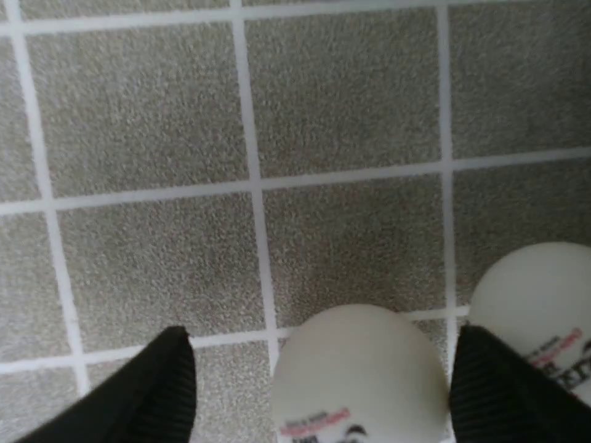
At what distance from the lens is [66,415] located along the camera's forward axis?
0.267 feet

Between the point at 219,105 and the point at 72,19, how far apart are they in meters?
0.036

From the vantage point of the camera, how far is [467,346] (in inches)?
4.18

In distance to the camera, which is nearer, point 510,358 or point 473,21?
point 510,358

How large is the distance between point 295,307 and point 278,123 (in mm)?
46

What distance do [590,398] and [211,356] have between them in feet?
0.284

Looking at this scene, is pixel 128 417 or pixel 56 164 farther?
pixel 56 164

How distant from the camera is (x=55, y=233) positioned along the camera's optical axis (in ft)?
0.434

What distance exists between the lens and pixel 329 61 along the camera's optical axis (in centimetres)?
13.1

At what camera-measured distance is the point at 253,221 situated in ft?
0.447

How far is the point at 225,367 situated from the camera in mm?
143

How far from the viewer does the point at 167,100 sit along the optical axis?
0.129m

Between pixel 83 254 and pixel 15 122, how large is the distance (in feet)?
0.108

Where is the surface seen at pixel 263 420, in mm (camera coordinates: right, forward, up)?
(-8, 146, -53)

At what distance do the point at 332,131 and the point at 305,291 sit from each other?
0.041 metres

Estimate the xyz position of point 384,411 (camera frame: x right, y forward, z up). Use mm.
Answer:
(18, 109, -38)

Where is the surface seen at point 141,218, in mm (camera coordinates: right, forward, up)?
(-37, 134, 1)

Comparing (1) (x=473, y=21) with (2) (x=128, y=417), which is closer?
(2) (x=128, y=417)

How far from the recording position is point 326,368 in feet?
0.370

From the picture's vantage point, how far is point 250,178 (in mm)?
134
